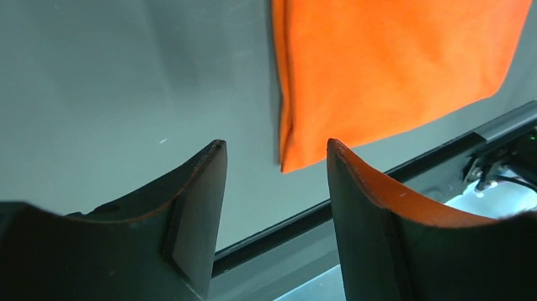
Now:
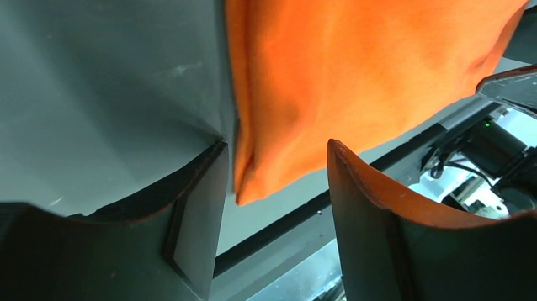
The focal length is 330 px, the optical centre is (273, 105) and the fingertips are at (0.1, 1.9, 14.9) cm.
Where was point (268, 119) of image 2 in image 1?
[300, 91]
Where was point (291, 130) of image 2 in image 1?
[320, 107]
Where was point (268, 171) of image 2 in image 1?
[304, 142]
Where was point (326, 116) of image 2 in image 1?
[348, 99]
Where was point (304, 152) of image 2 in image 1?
[333, 129]
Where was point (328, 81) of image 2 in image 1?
[346, 68]
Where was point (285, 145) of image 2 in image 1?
[316, 120]
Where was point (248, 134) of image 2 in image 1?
[287, 105]
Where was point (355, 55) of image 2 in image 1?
[362, 48]
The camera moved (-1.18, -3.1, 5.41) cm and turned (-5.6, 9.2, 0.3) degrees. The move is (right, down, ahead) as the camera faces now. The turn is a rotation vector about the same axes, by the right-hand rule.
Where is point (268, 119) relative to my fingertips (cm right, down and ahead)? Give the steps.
In image 1: (300, 91)
Lens distortion: small
Corrected for the turn = (300, 91) rotated by (5.6, -9.2, -0.3) degrees = (247, 58)
Parallax in y = 58 - 119 = -61 px
Pixels from centre = 58 - 105 = -47 px
Depth = (focal length · move down - pixels from centre · move ahead) / parallax = (330 · (-3.1) - (-47) · 5.41) / (-61) = (-1023 - (-254.27)) / (-61) = -768.73 / (-61) = 12.6 cm
Right of the camera = (x - centre x) · depth / focal length = (268 - 273) · 12.6 / 330 = -0.2 cm
Down from the camera = (y - centre y) · depth / focal length = (119 - 105) · 12.6 / 330 = 0.5 cm
Offset = (right, down, depth) - fingertips = (-0.2, 0.5, 12.6) - (0.1, 1.9, 14.9) = (-0.3, -1.4, -2.3) cm
Between the fingers? no
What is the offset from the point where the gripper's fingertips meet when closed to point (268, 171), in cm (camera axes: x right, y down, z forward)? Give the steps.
In image 1: (304, 142)
Lens distortion: small
Corrected for the turn = (304, 142) rotated by (5.6, -9.2, -0.3) degrees = (251, 109)
Parallax in y = 109 - 171 = -62 px
Pixels from centre = 109 - 105 = 4 px
Depth = (focal length · move down - pixels from centre · move ahead) / parallax = (330 · (-3.1) - 4 · 5.41) / (-62) = (-1023 - 21.64) / (-62) = -1044.64 / (-62) = 16.8 cm
Right of the camera = (x - centre x) · depth / focal length = (268 - 273) · 16.8 / 330 = -0.3 cm
Down from the camera = (y - centre y) · depth / focal length = (171 - 105) · 16.8 / 330 = 3.4 cm
Offset = (right, down, depth) - fingertips = (-0.3, 3.4, 16.8) - (0.1, 1.9, 14.9) = (-0.4, 1.5, 1.9) cm
Between the fingers? no
